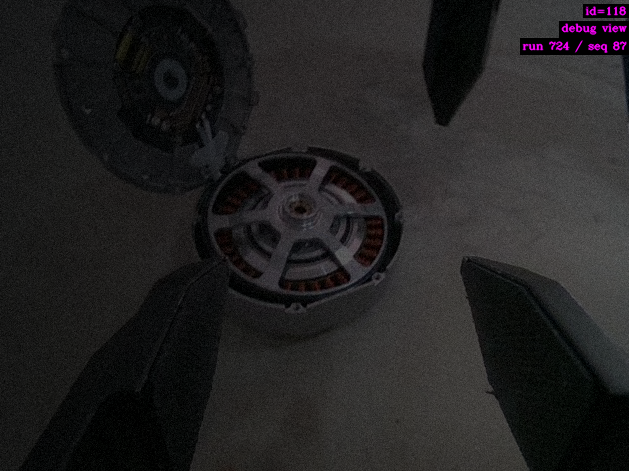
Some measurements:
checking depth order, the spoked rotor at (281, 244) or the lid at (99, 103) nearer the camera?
the lid
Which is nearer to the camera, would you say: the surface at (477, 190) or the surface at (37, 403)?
the surface at (37, 403)
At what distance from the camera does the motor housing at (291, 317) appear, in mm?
~131 mm
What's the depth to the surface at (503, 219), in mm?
~190 mm
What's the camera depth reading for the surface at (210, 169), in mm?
~156 mm
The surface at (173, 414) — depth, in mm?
~66 mm
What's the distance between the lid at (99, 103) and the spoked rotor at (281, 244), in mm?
~73 mm
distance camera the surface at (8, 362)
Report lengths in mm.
~137 mm
